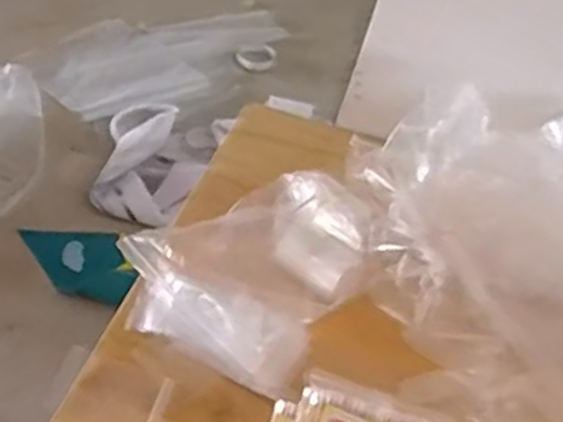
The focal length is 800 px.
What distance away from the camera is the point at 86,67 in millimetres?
1859

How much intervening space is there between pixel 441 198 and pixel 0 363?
31.80 inches

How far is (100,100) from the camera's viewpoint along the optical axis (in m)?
1.777

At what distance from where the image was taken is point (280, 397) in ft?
2.312

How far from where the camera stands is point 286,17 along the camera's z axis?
7.285ft

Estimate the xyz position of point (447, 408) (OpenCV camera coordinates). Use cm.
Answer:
(13.5, 17.2, 72.7)

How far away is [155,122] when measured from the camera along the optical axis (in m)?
1.636

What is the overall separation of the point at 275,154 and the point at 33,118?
756 millimetres

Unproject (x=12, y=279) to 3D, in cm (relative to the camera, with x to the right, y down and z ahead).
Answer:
(-48.6, 12.0, 137.9)

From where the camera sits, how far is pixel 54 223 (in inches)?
58.60

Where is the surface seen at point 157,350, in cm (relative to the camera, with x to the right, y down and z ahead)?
(-11.4, 12.6, 71.4)

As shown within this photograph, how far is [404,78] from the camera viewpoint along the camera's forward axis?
0.880m

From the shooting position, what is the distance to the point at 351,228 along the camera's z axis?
79.3cm

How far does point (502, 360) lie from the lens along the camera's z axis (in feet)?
2.440
